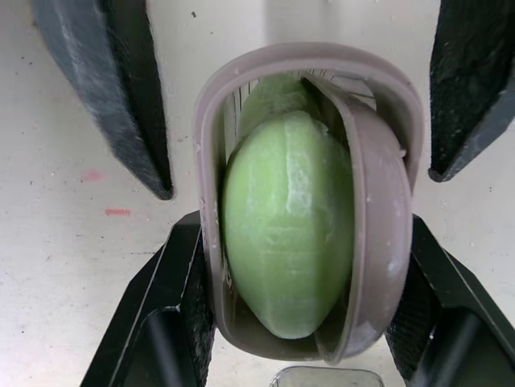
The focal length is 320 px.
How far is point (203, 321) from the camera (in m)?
0.068
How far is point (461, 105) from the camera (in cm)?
6.9
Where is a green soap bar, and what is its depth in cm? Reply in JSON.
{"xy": [288, 201], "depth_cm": 5.3}
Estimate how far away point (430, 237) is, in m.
0.075
